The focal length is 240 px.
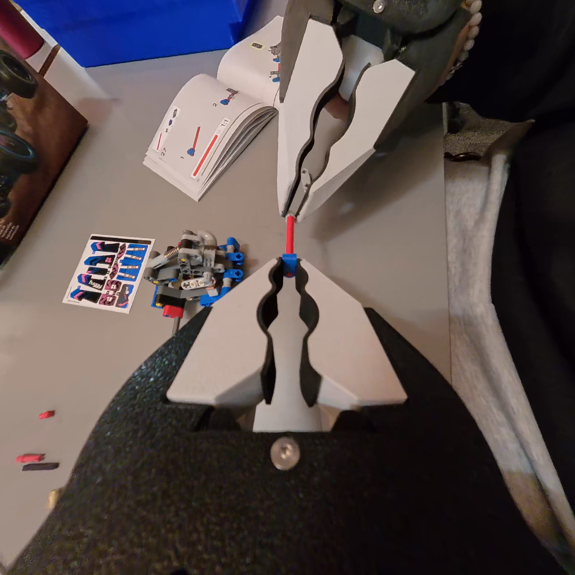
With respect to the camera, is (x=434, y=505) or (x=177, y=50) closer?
(x=434, y=505)

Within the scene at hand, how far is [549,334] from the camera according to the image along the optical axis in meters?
0.18

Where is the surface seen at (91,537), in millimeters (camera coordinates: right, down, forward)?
(-32, 41, 40)

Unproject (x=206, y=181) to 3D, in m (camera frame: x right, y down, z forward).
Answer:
(-0.085, -0.111, 0.254)

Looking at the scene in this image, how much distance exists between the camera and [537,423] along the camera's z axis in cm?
18.4

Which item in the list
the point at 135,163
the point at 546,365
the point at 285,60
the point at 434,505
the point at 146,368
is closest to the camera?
the point at 434,505

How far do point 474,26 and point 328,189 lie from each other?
0.14 metres

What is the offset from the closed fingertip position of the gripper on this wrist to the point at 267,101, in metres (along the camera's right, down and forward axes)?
(-0.022, -0.193, 0.116)

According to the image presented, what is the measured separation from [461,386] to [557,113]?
245mm

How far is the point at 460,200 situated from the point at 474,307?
0.393ft

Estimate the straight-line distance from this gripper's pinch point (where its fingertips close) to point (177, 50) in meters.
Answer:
0.39

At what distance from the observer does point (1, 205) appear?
0.872 ft

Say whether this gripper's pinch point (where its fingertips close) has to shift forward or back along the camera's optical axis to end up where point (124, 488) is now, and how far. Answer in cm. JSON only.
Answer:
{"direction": "back", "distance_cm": 10.8}

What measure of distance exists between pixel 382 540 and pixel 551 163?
0.936 ft

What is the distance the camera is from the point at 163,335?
0.22 meters

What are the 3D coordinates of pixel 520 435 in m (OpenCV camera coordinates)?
(0.184, 0.117, 0.191)

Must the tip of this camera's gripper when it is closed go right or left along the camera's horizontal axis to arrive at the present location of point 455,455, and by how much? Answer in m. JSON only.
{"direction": "right", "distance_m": 0.037}

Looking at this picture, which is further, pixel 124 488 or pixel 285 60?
pixel 285 60

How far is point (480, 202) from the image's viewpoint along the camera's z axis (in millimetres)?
247

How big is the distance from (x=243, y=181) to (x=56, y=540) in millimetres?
260

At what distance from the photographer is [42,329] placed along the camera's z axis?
24.5 cm

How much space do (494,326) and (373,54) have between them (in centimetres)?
22.0

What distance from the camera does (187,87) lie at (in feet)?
0.90

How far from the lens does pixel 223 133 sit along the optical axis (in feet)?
0.81

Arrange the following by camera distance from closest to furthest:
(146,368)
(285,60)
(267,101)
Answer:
(146,368)
(285,60)
(267,101)

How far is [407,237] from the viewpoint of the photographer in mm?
199

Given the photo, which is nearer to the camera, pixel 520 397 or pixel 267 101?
pixel 520 397
